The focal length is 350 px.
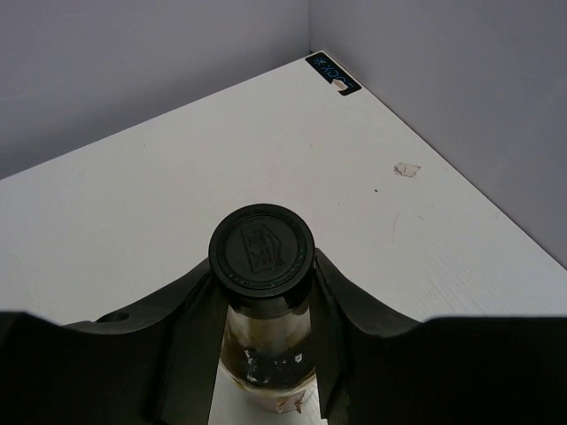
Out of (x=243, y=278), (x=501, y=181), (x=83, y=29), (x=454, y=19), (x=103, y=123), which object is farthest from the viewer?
(x=103, y=123)

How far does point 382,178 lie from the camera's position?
422mm

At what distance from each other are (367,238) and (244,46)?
36.7 cm

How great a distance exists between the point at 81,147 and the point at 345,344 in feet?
1.888

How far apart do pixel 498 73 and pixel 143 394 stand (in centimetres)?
38.5

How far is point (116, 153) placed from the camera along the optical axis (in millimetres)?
473

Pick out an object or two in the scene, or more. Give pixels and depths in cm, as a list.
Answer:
- black cap [261, 250]: 11.5 cm

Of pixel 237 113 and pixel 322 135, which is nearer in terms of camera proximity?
pixel 322 135

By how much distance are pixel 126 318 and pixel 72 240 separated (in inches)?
15.35

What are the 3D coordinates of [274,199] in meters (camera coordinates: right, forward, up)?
(-0.011, 0.415, 0.022)

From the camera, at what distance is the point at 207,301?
0.101 metres

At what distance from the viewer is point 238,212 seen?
125 millimetres

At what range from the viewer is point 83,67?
45.0 cm

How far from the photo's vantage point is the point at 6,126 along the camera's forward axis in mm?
455

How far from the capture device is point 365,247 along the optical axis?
374 millimetres

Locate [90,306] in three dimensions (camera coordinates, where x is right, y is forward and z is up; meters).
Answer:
(-0.200, 0.357, -0.092)

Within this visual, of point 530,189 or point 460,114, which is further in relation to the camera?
point 460,114

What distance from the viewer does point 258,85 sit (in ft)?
1.743
